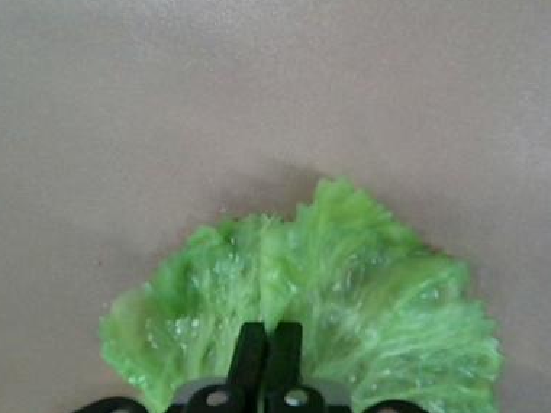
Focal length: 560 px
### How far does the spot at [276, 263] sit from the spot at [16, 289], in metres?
About 0.091 metres

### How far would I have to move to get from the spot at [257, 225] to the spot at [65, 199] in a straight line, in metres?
About 0.064 metres

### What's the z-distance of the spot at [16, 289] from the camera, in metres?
About 0.192 metres

